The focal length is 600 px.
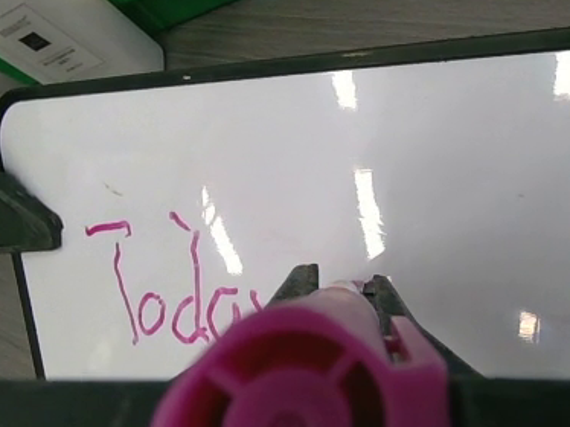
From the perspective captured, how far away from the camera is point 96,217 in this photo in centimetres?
24.9

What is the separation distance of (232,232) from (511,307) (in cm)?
9.7

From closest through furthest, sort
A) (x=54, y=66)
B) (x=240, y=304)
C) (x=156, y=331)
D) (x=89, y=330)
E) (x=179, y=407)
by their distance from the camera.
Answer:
1. (x=179, y=407)
2. (x=240, y=304)
3. (x=156, y=331)
4. (x=89, y=330)
5. (x=54, y=66)

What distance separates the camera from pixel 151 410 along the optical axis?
0.120 ft

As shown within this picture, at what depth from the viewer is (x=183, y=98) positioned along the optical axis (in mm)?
210

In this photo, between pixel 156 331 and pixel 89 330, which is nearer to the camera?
pixel 156 331

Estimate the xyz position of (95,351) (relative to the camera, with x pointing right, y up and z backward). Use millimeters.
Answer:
(-81, -59, -266)

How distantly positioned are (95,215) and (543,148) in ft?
0.574

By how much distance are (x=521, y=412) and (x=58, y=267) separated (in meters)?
0.262

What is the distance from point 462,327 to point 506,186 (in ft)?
0.146

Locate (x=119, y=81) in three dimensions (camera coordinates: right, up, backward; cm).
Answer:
(-6.0, 4.8, -22.6)

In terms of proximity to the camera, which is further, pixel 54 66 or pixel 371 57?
pixel 54 66

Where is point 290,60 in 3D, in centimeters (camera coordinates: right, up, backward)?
(0.2, 4.7, -18.6)

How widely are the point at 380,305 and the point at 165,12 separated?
1.406 feet

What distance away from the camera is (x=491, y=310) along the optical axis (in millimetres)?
167

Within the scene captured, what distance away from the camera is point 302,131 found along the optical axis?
187mm

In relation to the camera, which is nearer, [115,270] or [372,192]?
[372,192]

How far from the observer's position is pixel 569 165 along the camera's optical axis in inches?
5.82

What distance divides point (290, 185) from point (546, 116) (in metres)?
0.081

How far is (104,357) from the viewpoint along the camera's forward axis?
264mm

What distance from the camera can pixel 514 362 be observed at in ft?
0.547

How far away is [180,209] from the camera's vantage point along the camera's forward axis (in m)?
0.222

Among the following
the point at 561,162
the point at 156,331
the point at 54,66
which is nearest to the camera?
the point at 561,162
